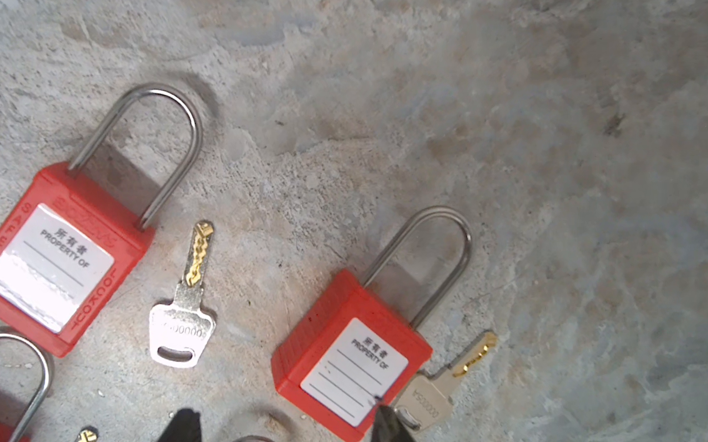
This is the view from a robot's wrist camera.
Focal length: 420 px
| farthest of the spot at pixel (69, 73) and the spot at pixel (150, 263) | The spot at pixel (150, 263) |
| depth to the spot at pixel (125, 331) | 15 centimeters |
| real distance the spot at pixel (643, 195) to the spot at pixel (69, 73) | 22 centimeters |
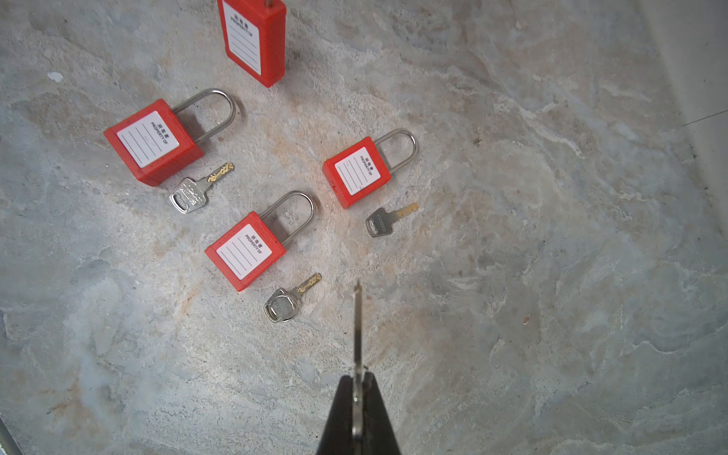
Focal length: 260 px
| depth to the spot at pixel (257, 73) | 18 centimeters |
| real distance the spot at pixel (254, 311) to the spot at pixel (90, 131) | 18 centimeters |
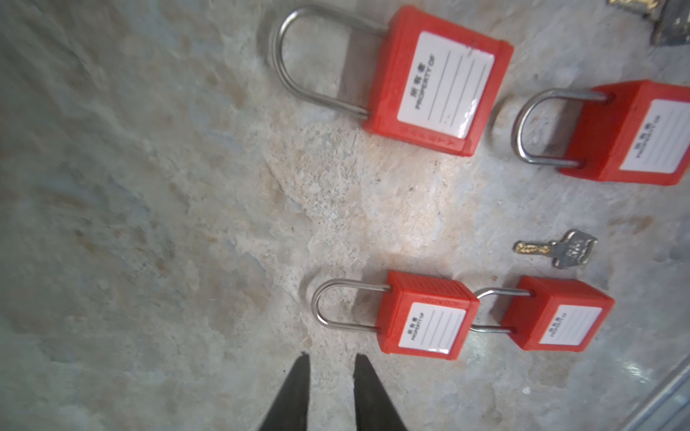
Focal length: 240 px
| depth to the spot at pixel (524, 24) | 10 centimeters |
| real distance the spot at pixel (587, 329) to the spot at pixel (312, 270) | 17 centimeters |
